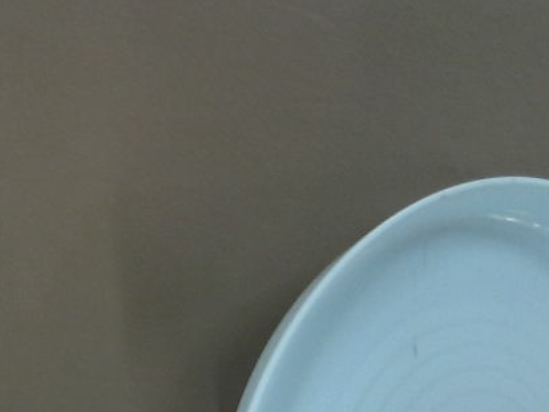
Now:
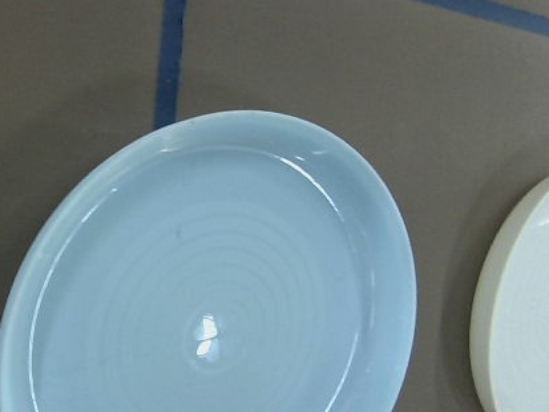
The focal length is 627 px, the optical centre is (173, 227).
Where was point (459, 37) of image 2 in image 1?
out of view
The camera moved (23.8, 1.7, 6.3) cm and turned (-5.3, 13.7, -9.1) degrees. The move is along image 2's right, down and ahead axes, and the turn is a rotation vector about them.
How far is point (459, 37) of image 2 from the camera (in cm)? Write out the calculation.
Match in image 1: out of view, so can't triangulate
Depth by eye ≈ 30.4 cm
